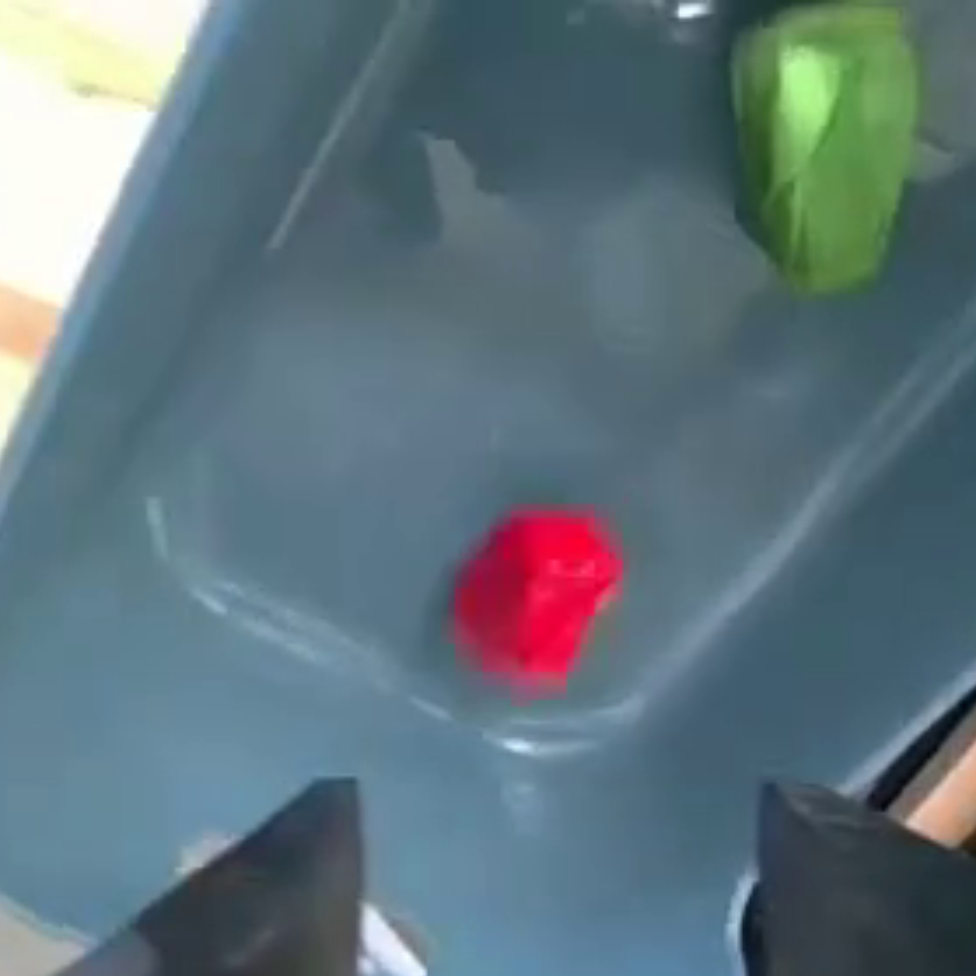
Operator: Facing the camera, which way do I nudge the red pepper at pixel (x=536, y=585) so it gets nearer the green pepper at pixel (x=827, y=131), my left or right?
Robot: left
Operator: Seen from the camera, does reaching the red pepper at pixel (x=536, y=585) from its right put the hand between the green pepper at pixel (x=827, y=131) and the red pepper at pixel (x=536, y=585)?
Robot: yes
